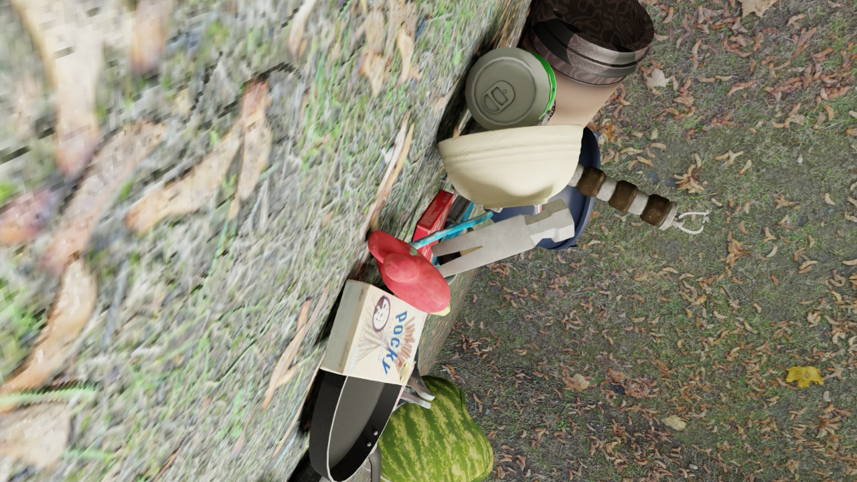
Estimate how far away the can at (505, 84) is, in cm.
68.6
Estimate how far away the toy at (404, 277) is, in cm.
57.4
